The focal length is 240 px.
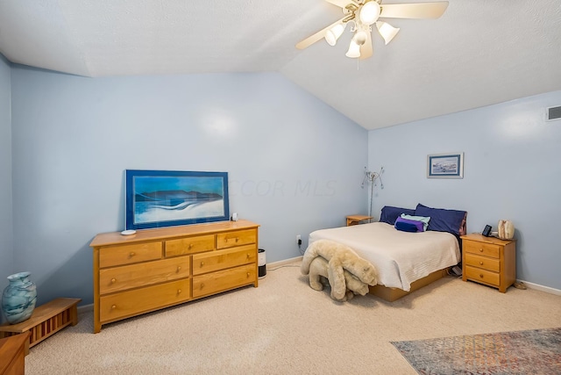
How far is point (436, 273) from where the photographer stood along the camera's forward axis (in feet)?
10.6

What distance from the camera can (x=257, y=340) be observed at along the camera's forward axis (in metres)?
2.01

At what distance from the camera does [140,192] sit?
8.77 feet

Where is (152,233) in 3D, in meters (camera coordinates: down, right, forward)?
(0.48, -1.36, 2.50)

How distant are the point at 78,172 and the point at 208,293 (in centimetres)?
184

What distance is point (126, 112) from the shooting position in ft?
8.63

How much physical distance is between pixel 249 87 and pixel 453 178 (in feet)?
11.3

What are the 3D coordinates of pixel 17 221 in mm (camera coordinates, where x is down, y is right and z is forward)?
(318, -2451, 2201)

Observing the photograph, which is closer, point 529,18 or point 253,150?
point 529,18

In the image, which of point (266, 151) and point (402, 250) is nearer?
point (402, 250)

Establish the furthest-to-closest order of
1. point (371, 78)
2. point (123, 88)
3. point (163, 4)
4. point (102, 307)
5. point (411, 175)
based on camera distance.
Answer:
point (411, 175), point (371, 78), point (123, 88), point (102, 307), point (163, 4)

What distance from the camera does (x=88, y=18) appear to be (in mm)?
1701

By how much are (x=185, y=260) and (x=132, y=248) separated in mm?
508

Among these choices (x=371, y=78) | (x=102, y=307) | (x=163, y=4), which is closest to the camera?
(x=163, y=4)

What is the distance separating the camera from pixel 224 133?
3.27m

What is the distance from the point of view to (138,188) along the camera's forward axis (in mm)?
2664

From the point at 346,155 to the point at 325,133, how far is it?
0.66 m

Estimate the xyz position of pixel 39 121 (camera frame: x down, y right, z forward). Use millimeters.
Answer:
(-628, -2299, 2260)

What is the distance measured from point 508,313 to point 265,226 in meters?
2.91

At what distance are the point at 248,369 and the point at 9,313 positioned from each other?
1.88 m

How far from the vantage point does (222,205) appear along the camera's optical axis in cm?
321

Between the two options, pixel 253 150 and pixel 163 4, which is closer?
pixel 163 4

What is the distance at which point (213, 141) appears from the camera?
3.19 metres
